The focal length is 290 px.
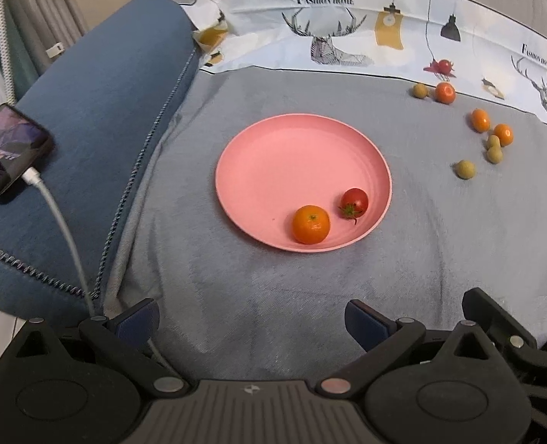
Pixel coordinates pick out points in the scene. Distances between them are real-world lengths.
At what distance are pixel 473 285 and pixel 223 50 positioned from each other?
59.8cm

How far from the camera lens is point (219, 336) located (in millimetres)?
250

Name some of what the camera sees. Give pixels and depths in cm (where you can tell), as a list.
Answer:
- blue padded armrest (108, 111): 26.5 cm
- green stem (349, 212): 29.5 cm
- white cable (61, 217)

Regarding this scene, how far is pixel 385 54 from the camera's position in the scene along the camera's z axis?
19.33 inches

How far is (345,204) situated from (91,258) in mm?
266

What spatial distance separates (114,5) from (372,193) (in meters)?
0.973

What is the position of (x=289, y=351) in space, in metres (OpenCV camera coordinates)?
(0.016, 0.120, 0.245)

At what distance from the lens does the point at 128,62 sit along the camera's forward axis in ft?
0.995

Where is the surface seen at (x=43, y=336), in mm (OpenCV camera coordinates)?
(-74, 37, 64)

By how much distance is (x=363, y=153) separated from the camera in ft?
1.111

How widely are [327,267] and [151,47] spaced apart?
1.295 feet

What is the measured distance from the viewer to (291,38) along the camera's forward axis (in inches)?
19.86

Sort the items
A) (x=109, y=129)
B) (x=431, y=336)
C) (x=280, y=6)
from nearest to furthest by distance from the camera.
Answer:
(x=431, y=336)
(x=109, y=129)
(x=280, y=6)

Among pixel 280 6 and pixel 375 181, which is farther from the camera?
pixel 280 6

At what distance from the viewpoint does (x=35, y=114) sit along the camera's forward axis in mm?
208

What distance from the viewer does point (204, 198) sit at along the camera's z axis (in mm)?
325

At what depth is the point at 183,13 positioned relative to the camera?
0.417 metres

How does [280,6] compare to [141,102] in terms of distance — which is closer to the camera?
[141,102]
